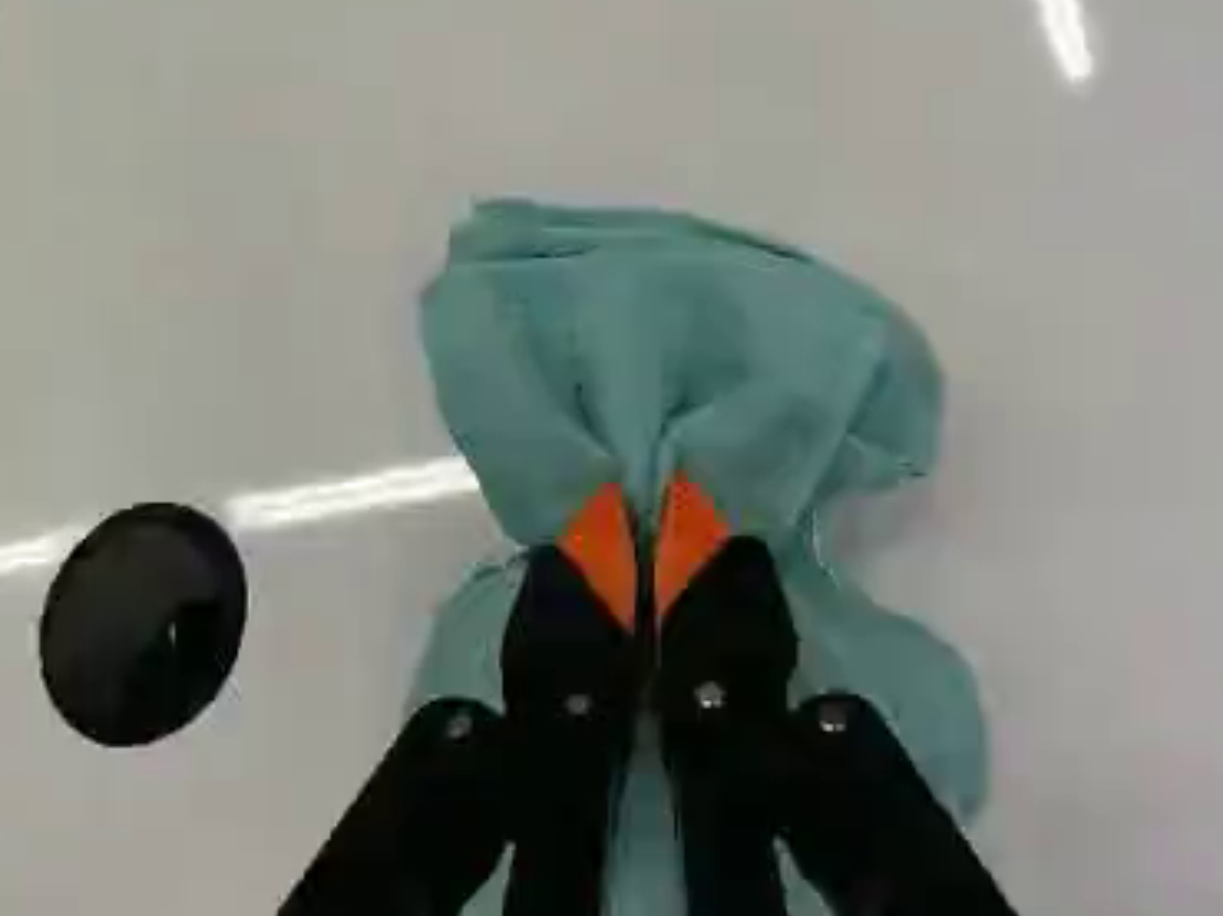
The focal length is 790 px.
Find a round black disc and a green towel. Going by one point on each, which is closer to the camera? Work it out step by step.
Round black disc: at (143, 626), depth ≈ 28.2 cm
Green towel: at (659, 335), depth ≈ 19.6 cm
Comparison: 19.6 < 28.2
Answer: green towel
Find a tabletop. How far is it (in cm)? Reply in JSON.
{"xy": [1039, 385], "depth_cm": 25.4}
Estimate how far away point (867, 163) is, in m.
0.288
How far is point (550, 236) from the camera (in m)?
0.214
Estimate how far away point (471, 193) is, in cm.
31.2
